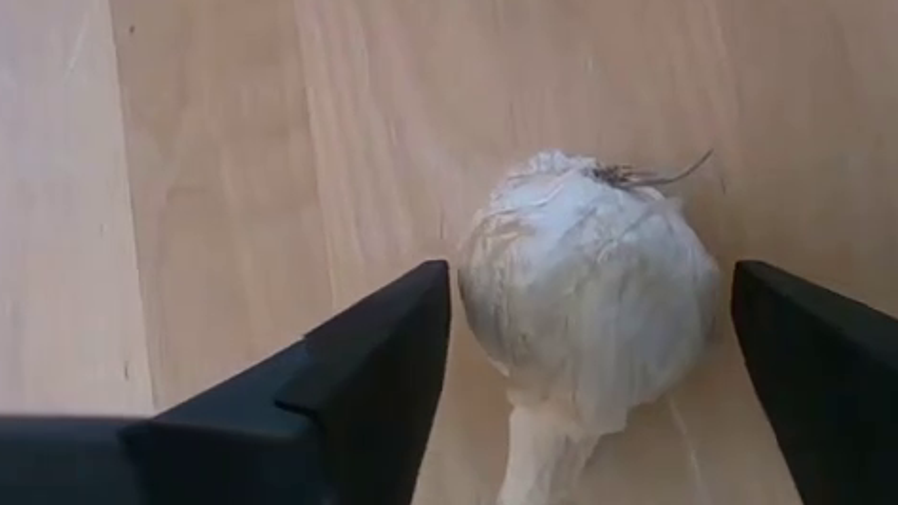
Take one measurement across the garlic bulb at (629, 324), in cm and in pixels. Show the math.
Real size ≈ 3.9 cm
Endpoints: (476, 337), (714, 317)
Size in the image = √((714 − 476)² + (337 − 317)²) = 239 px
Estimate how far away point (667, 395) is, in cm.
12.3
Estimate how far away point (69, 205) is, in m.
0.144
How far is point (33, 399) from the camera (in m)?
0.142
